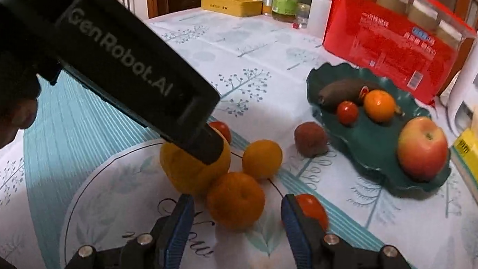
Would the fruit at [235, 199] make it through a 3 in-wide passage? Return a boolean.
True

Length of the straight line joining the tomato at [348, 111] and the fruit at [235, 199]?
Straight line: 6.6 in.

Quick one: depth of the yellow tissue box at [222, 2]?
About 20.9 in.

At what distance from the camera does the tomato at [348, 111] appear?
8.4 in from the camera.

